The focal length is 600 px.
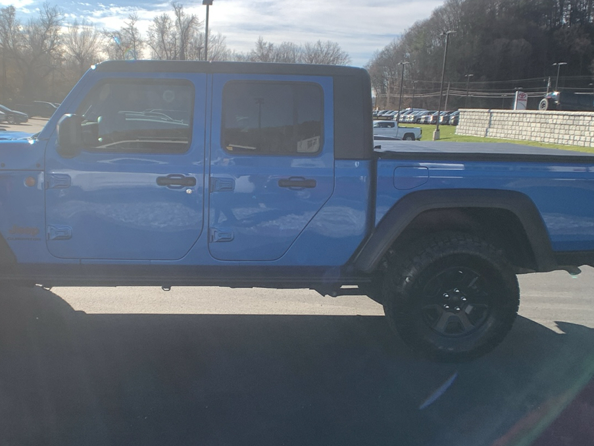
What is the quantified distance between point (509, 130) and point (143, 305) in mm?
34959

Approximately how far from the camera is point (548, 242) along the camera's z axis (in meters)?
4.43

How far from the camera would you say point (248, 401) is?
3.65 metres

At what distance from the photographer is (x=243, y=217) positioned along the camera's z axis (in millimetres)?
4090

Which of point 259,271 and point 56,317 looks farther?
point 56,317

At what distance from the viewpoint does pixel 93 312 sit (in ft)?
16.8

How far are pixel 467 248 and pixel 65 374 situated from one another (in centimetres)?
288

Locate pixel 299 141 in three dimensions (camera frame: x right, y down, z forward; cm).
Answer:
(1, -56, 418)

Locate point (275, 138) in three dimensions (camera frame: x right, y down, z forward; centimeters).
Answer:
(-15, -58, 416)

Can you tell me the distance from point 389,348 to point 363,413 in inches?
45.1

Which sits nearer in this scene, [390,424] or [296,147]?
[390,424]

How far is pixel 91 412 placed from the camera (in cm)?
339

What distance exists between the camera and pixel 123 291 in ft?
19.1

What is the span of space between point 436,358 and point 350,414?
3.53 feet

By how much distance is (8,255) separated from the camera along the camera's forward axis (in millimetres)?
3897

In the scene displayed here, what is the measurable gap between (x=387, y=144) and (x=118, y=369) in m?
3.03

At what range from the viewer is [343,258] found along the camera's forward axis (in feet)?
14.1

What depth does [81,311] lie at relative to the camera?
16.8 feet

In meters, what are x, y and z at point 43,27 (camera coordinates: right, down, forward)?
(-31.61, -24.38, 72.60)

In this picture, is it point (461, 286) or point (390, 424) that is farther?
point (461, 286)

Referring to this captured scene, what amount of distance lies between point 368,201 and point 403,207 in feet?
0.79

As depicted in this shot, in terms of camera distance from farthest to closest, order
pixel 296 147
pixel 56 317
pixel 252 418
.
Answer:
pixel 56 317
pixel 296 147
pixel 252 418

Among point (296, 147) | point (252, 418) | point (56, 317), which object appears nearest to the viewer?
point (252, 418)
